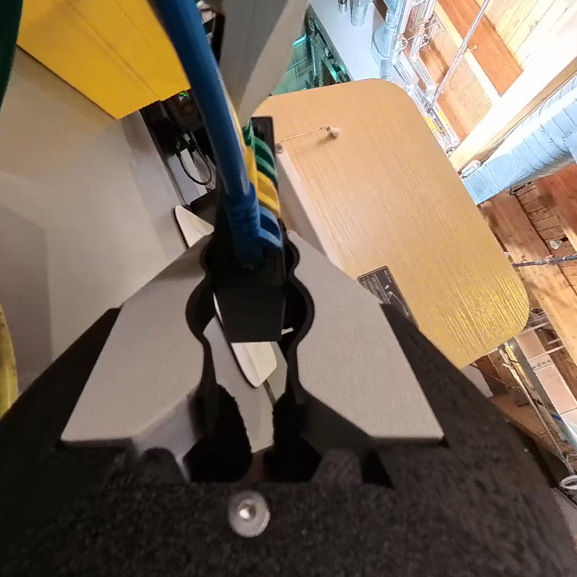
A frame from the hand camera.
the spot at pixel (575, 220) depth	369.9 centimeters
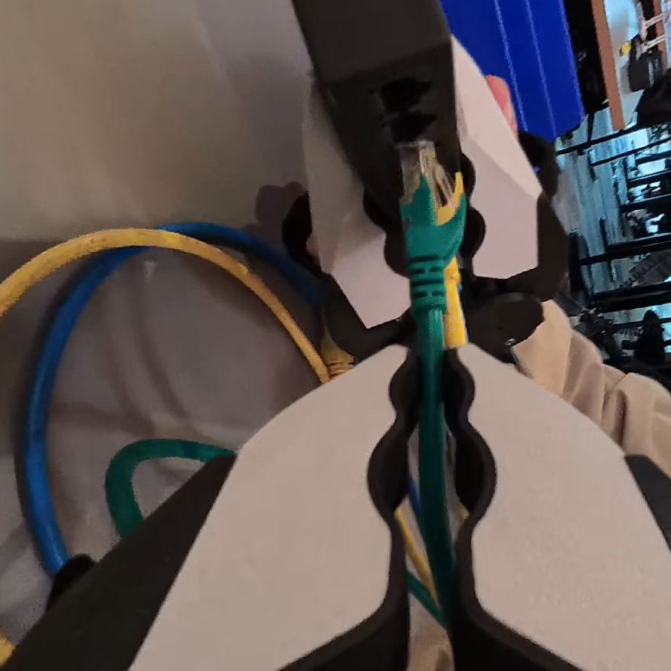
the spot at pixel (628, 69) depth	176.3 centimeters
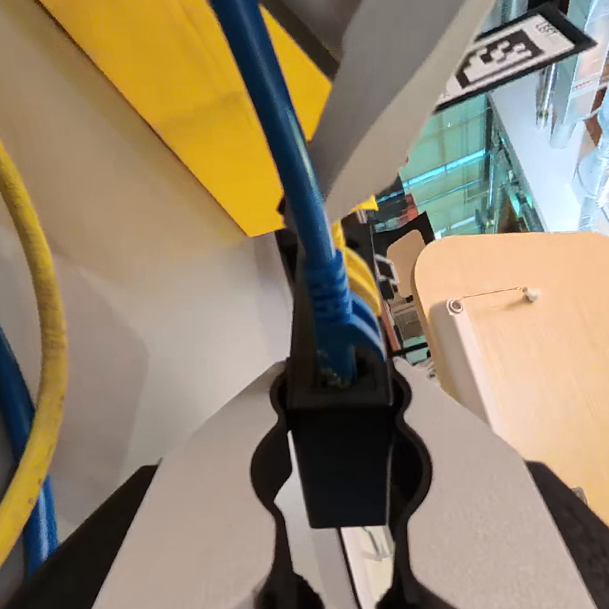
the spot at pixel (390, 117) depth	8.8 centimeters
